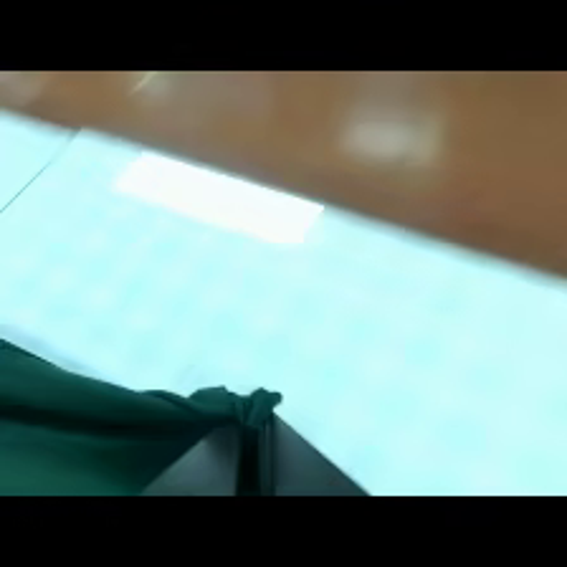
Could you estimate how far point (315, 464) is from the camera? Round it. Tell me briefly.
Point (315, 464) lies at roughly 16 cm from the camera.
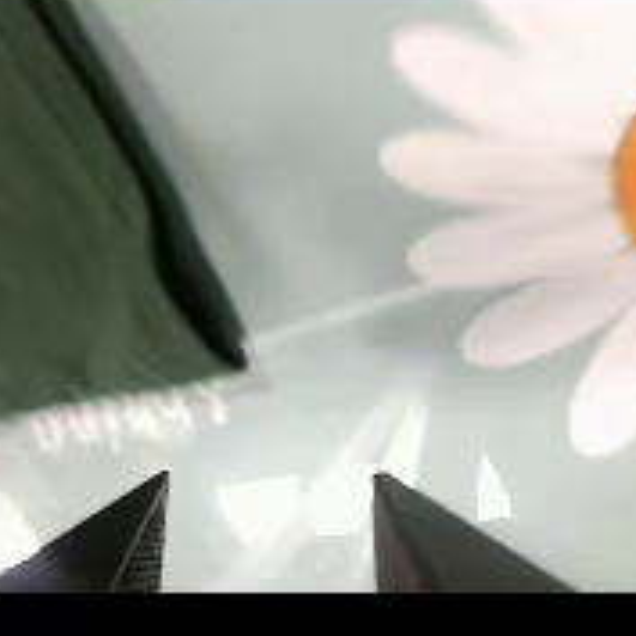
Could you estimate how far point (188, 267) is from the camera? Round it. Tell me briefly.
Point (188, 267) lies at roughly 22 cm from the camera.
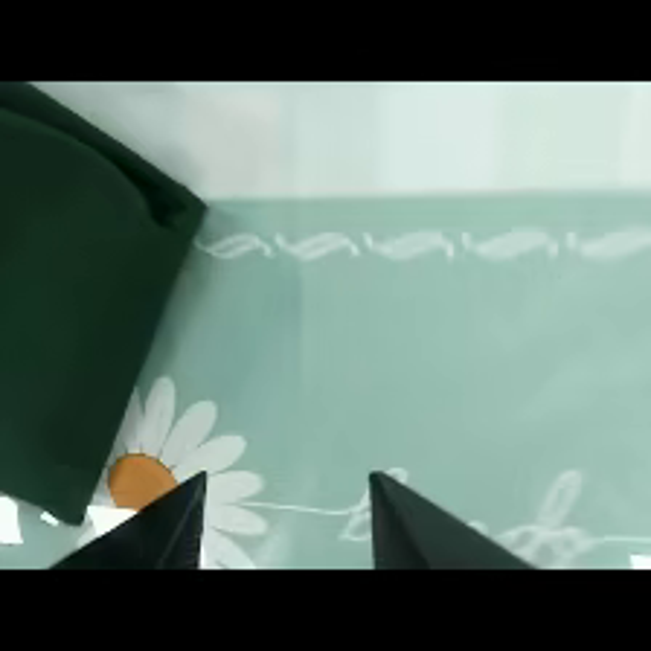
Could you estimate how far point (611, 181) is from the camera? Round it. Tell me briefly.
Point (611, 181) lies at roughly 23 cm from the camera.
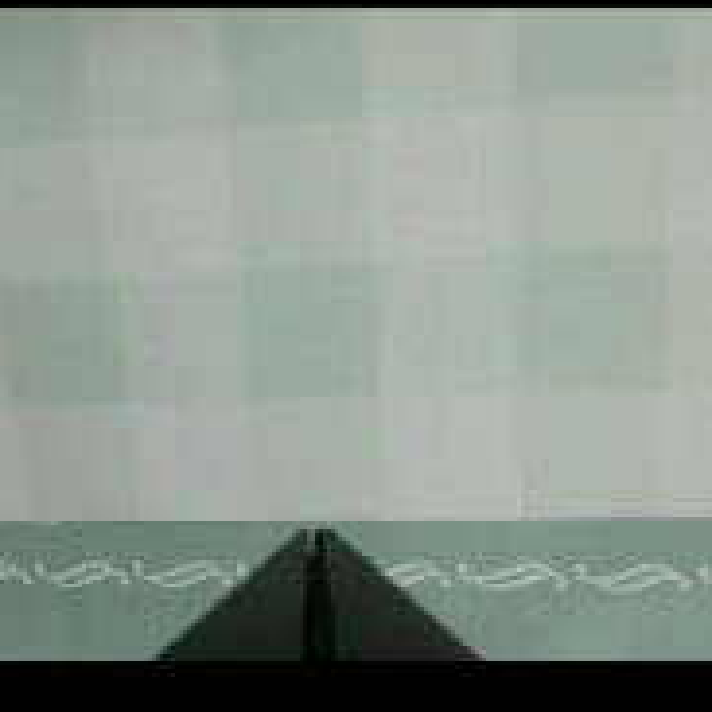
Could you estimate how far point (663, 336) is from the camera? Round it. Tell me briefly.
Point (663, 336) lies at roughly 27 cm from the camera.
